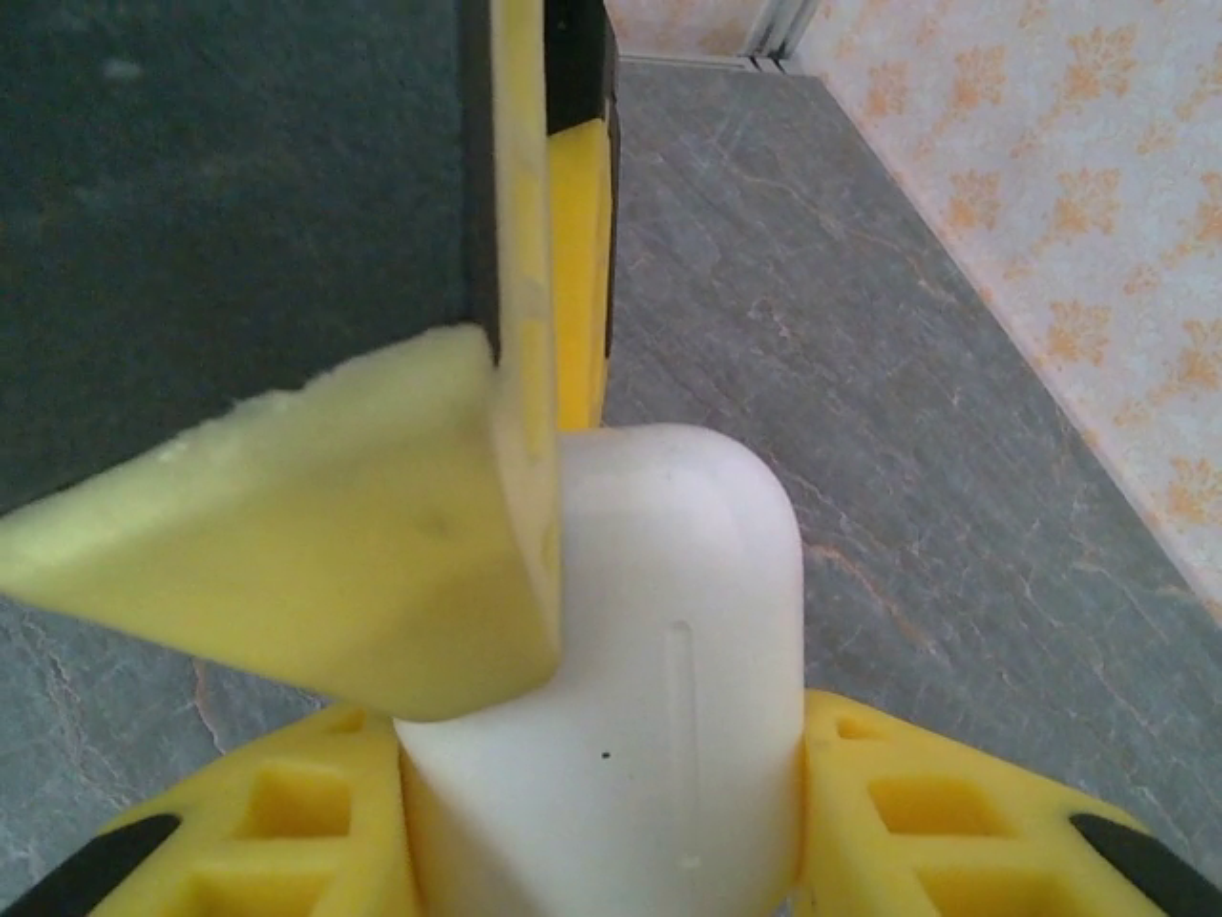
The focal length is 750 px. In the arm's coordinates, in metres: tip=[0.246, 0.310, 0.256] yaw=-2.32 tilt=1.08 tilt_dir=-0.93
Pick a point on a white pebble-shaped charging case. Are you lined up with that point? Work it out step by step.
White pebble-shaped charging case: pixel (657, 650)
Where the gripper would land if lowered vertically: (621, 733)
Error right in the picture ≈ -0.007 m, ignoring height (the point only appears right of the landing spot because of the viewpoint)
Error up in the picture ≈ -0.001 m
Picture right, in the arm's axes = (cos(yaw), sin(yaw)) = (cos(-2.32), sin(-2.32)) = (-0.681, -0.732)
Picture up, in the arm's axes = (-sin(yaw), cos(yaw)) = (0.732, -0.681)
Move = error right * picture right + error up * picture up = -0.007 * (-0.681, -0.732) + (-0.001) * (0.732, -0.681) = (0.004, 0.006) m
Goal = tip + move = (0.246, 0.310) + (0.004, 0.006) = (0.250, 0.316) m
Distance to move = sqrt(0.004^2 + 0.006^2) = 0.007 m
Lined up (within 0.02 m)? 0.007 < 0.02, so yes
